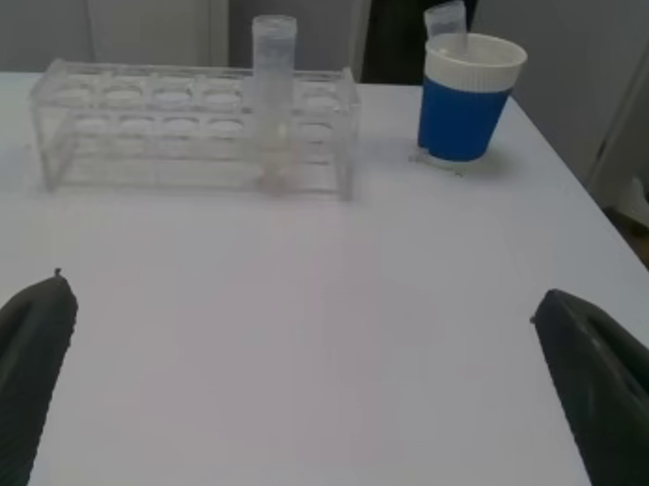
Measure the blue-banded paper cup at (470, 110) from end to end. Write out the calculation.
True size ~ 10.4 cm
Edges: (466, 161), (477, 35)
Size in the image = sqrt((477 - 466)**2 + (161 - 35)**2) = 126 px
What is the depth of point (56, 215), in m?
0.446
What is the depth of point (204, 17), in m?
1.029
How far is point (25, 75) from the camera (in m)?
0.644
